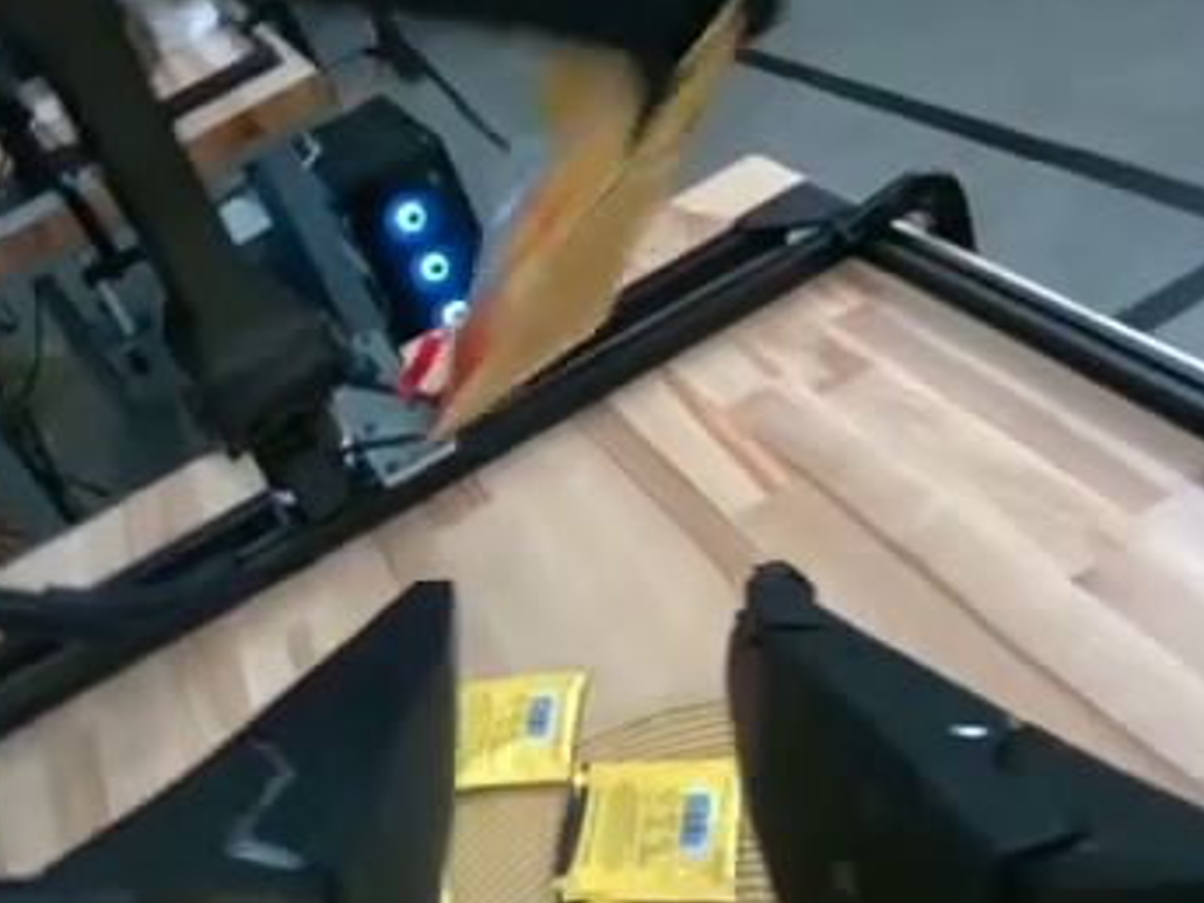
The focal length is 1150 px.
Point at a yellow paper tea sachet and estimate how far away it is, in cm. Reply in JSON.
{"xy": [656, 806], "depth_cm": 46.1}
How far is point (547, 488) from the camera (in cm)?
65.9
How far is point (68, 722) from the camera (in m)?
0.655
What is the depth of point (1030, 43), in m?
2.729
